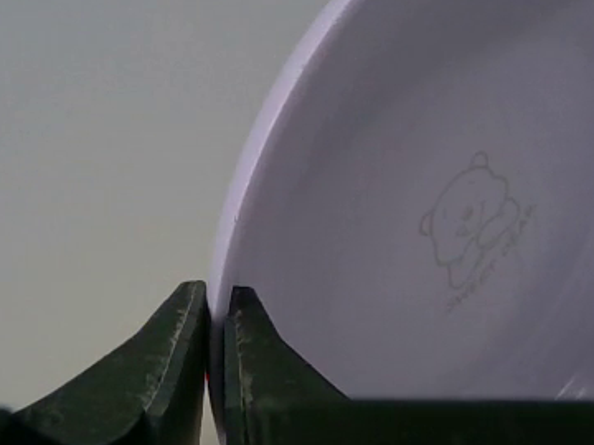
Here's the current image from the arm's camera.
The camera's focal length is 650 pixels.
Estimate the camera's range to the spot at pixel (149, 124). Give it in m. 0.38 meters
Depth reading at the purple plate at (513, 117), in m? 0.17 meters
Pick the farther one: the spot at pixel (146, 111) or the spot at pixel (588, 88). the spot at pixel (146, 111)
Estimate how far from the lens the spot at pixel (352, 333) is. Give it in m. 0.17 meters
How far is the spot at pixel (462, 50) from where the picture was taken, in m? 0.15 meters
